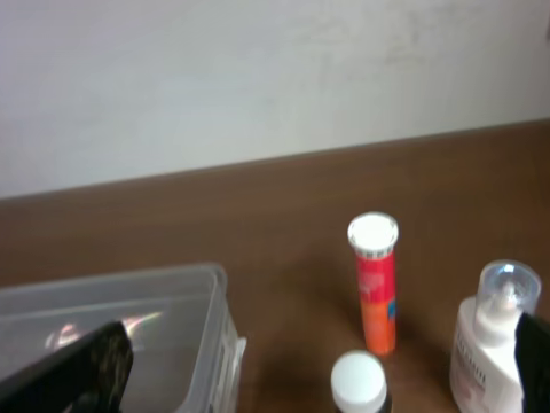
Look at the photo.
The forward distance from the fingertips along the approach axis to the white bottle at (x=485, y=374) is 0.09 m.
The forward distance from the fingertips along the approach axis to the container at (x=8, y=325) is 0.19 m.
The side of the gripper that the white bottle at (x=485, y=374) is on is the right.
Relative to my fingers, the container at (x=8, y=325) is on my left.
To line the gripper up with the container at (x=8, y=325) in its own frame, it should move 0.28 m to the left and 0.17 m down.
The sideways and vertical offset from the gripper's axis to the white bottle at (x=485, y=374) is 0.11 m to the right and 0.11 m down.
